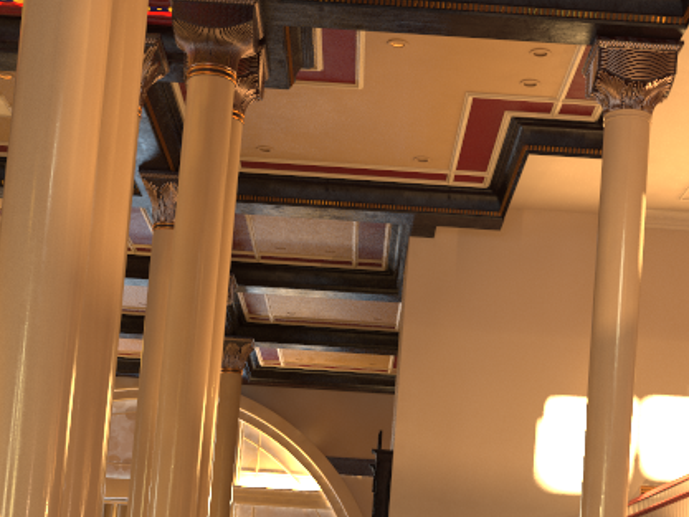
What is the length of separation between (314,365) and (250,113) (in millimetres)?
12948

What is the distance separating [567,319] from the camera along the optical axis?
54.4ft

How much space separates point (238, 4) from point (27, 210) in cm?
552

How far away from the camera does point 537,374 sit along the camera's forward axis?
16.4m

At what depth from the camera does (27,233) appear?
18.6 ft

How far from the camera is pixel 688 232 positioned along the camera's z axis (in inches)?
654

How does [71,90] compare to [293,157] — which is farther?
[293,157]

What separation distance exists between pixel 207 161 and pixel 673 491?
19.1 ft

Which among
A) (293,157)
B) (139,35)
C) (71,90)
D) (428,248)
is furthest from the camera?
(428,248)

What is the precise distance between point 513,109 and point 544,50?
1.40 m

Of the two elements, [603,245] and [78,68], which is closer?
[78,68]

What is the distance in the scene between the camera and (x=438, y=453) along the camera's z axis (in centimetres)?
1619

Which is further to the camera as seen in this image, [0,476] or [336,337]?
[336,337]

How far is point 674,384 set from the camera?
16.2 m

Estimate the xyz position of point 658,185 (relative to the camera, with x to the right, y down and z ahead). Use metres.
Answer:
(3.38, -0.76, 15.80)

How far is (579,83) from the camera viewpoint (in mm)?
12936

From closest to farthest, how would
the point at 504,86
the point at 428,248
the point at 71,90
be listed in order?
the point at 71,90 < the point at 504,86 < the point at 428,248

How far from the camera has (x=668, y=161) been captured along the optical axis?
49.3 feet

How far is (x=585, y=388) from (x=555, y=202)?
84.6 inches

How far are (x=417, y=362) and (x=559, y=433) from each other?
182cm

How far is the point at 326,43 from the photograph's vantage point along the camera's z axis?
12.5 meters

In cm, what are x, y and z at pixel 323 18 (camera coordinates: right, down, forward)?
(-18, -177, 1127)

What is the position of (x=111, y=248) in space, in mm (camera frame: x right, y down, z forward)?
(-1047, -35, 6581)
